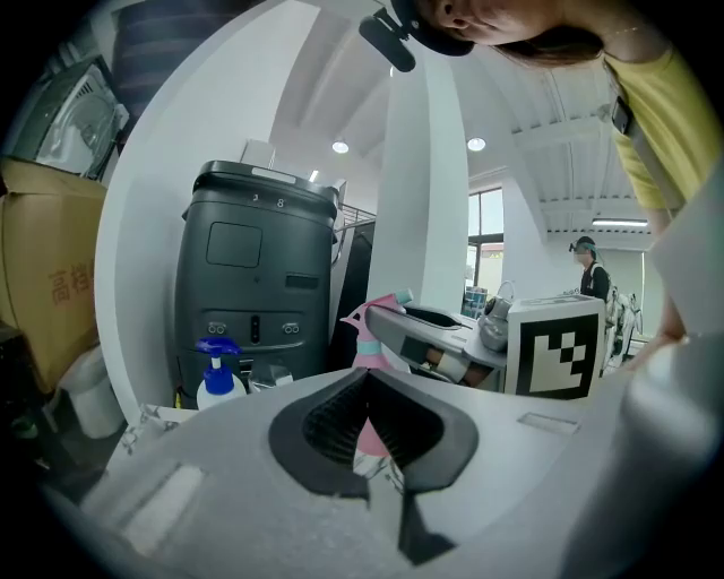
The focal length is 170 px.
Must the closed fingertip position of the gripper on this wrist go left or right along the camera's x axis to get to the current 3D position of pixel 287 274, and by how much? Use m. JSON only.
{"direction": "left", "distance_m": 0.250}

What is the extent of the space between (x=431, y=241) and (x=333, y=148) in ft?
19.653

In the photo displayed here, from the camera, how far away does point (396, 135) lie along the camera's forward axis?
0.489m

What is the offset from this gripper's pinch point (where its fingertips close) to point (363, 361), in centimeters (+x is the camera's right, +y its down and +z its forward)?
(-0.9, 2.9, 7.3)

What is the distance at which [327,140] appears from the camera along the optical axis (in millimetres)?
4157

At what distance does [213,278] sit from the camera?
1.275 ft

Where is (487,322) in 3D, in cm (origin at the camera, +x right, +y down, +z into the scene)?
(9.4, 2.7, 11.4)

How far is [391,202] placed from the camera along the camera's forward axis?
499 millimetres

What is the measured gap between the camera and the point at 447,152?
0.396 meters

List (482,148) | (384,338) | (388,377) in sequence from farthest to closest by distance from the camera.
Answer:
(482,148)
(384,338)
(388,377)

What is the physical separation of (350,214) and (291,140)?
3.013 m

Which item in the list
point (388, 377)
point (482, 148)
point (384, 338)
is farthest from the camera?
point (482, 148)

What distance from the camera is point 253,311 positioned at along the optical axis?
1.506 feet

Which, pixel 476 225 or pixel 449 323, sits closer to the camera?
pixel 449 323

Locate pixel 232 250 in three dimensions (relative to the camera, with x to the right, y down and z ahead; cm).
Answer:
(-37.6, -10.6, 41.0)

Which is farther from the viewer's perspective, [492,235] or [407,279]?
[492,235]

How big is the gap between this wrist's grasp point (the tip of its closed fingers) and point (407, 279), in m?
0.340

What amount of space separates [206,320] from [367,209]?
20.269ft

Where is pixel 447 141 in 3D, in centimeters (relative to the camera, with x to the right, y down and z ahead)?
(25.2, -44.5, 39.5)

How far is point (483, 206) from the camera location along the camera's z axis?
4787 mm

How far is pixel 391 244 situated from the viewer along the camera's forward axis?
0.490 m

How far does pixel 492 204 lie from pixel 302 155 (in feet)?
20.773

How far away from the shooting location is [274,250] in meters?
0.479

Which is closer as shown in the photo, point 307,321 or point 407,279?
point 407,279

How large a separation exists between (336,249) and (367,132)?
5.236 meters

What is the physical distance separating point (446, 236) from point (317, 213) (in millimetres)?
423

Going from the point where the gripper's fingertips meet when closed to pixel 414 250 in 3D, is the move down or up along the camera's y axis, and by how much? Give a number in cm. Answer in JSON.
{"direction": "up", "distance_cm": 14.6}
